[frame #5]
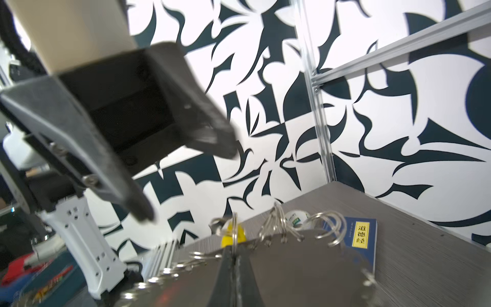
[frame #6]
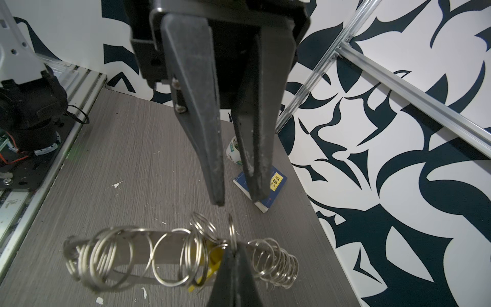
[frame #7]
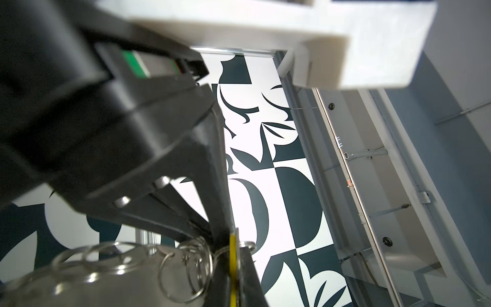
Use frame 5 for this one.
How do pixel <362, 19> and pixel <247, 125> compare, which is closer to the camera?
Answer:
That's pixel <362, 19>.
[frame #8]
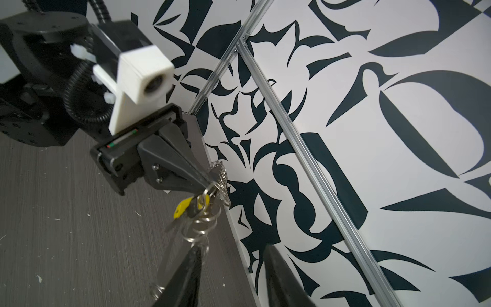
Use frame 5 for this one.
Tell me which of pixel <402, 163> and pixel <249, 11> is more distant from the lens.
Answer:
The more distant is pixel <249, 11>.
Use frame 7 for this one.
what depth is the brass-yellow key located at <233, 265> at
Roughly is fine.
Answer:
0.07 m, roughly.
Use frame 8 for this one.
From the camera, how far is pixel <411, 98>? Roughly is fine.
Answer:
It's about 0.37 m away.
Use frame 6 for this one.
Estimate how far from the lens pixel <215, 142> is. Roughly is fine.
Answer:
Roughly 0.08 m from the viewpoint.
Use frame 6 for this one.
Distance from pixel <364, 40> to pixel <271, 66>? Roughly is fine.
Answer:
approx 0.72 m
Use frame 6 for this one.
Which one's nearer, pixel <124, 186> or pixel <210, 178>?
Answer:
Pixel <210, 178>, I think.
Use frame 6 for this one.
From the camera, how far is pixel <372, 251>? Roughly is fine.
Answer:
It's 0.48 m away.
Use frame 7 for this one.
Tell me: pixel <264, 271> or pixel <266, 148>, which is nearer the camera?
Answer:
Pixel <264, 271> is nearer.
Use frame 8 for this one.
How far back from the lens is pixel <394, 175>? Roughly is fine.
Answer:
Somewhere near 0.39 m.
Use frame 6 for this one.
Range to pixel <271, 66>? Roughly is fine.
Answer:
0.09 m from the camera.
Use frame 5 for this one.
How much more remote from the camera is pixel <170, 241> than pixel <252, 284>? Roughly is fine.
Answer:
by 0.66 m
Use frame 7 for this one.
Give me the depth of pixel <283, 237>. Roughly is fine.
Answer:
0.51 m from the camera.
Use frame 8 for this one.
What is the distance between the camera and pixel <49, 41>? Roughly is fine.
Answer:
The depth is 0.15 m.
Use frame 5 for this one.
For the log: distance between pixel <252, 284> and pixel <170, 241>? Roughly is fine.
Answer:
I get 0.78 m.
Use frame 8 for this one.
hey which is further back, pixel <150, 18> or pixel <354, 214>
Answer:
Pixel <150, 18> is the more distant one.
